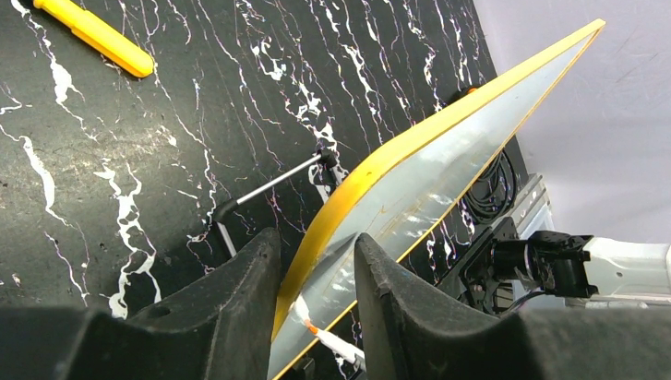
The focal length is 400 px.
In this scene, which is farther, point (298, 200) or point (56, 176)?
point (298, 200)

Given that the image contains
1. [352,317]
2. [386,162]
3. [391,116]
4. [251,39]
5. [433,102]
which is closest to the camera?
[386,162]

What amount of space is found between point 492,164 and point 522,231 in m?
0.156

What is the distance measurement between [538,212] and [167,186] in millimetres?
740

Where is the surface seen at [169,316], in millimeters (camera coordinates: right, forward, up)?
(-29, 68, -22)

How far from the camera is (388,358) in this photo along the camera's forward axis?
72 mm

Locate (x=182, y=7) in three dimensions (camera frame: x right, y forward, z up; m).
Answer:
(-0.133, 0.337, 0.158)

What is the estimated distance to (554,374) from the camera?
31mm

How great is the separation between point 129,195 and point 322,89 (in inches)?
9.37

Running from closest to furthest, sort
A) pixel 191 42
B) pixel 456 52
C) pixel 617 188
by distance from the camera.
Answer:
1. pixel 191 42
2. pixel 456 52
3. pixel 617 188

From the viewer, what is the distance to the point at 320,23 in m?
0.456

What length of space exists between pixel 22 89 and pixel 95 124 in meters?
0.047

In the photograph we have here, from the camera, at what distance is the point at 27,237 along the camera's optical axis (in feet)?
0.794

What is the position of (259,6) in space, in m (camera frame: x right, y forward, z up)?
(-0.077, 0.398, 0.185)

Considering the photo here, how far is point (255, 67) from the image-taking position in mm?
383

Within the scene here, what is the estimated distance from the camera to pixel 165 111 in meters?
0.316

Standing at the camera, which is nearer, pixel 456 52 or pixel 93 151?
pixel 93 151

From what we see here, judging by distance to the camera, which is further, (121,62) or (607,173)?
(607,173)

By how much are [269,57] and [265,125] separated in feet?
0.239

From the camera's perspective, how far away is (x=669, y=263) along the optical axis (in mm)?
461

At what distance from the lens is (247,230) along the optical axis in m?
0.354

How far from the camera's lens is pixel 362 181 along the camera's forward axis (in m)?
0.105

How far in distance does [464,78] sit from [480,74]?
7.0 cm
